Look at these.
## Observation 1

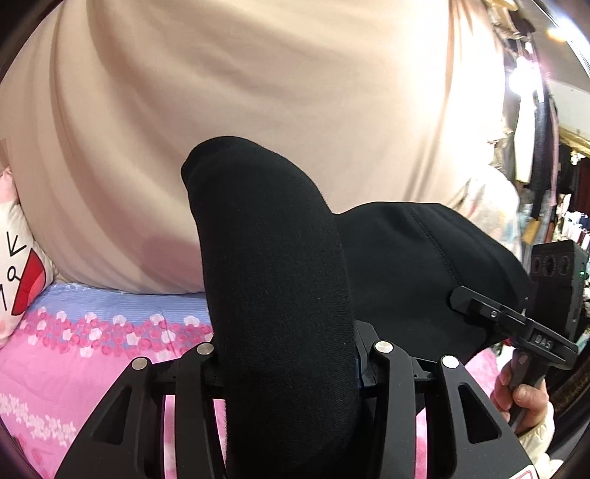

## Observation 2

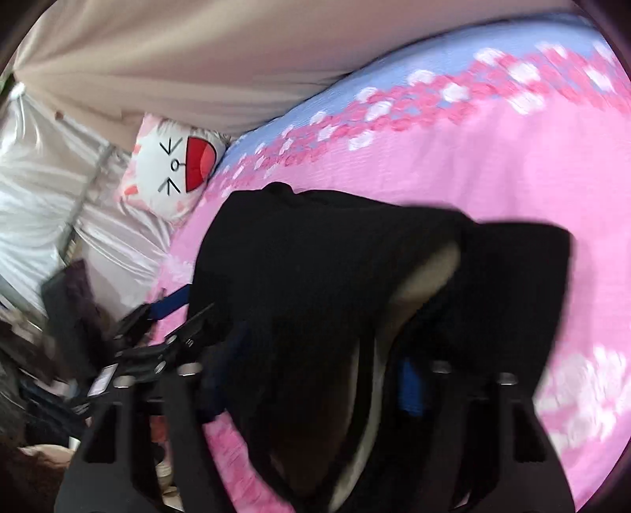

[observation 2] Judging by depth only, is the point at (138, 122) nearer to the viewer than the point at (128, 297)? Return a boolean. true
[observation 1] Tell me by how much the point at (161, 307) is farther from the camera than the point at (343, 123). 118 mm
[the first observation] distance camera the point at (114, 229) 359 mm
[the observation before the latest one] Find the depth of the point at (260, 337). 73 mm
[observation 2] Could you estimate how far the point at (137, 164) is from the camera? 632 mm
